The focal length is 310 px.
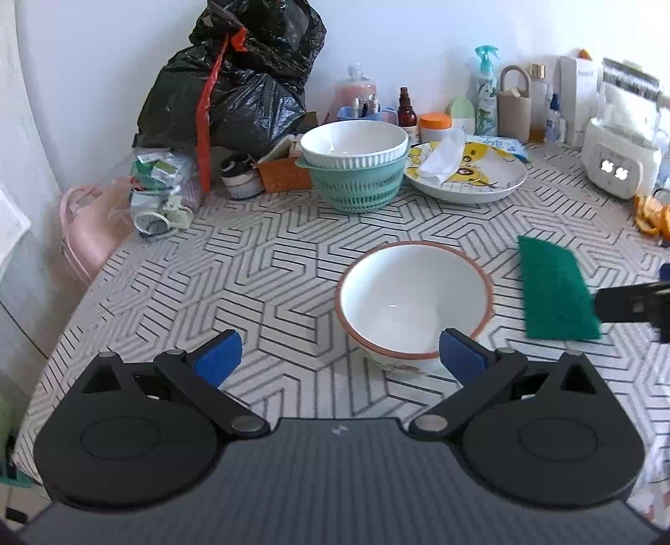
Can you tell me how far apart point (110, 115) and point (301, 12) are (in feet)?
1.612

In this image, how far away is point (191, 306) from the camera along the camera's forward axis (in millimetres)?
332

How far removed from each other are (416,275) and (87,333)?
0.422 m

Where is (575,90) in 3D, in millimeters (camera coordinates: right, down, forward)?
(515, -367, 456)

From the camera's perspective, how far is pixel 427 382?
0.226m

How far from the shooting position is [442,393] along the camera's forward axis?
21.6 cm

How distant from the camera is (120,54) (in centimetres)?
44.8

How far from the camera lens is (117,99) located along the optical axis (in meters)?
0.511

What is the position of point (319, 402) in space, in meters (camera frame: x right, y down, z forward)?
(-0.015, 0.112, 0.227)

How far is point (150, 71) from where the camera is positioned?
0.487 m

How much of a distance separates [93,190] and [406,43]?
2.333 feet

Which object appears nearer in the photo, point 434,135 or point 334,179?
point 334,179

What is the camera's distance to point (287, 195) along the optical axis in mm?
498

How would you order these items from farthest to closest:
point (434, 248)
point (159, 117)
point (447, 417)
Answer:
point (159, 117) > point (434, 248) > point (447, 417)

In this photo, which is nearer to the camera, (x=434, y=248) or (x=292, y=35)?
(x=434, y=248)

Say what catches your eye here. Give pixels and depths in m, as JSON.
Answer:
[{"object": "tissue", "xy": [444, 158], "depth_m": 0.451}, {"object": "black rubbish bag", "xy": [235, 84], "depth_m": 0.422}]

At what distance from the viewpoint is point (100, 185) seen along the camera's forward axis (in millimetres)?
524

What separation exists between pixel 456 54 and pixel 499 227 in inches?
15.68
